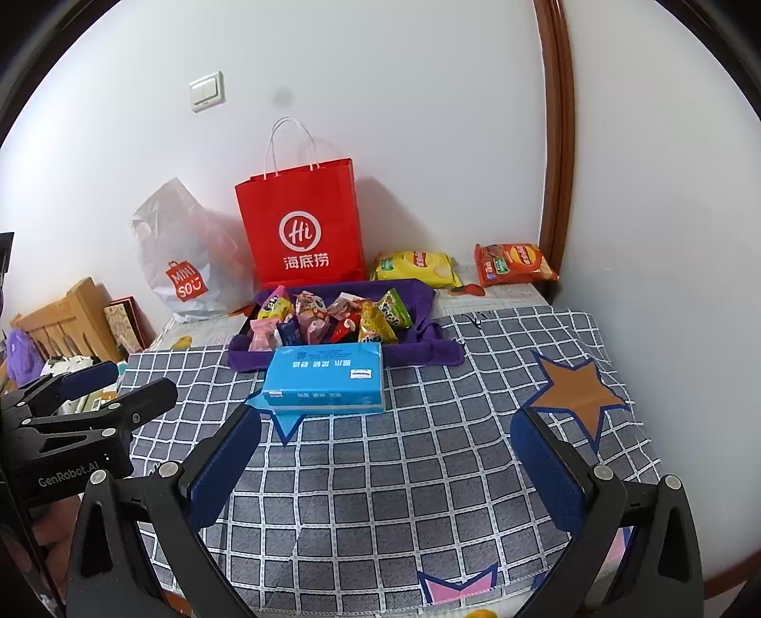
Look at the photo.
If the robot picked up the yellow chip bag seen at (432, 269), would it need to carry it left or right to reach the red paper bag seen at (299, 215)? left
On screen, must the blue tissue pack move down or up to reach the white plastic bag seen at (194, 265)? up
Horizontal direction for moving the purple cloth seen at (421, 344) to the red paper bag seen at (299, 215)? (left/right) left
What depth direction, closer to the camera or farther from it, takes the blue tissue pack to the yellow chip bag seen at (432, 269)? farther
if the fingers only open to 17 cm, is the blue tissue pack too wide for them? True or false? false
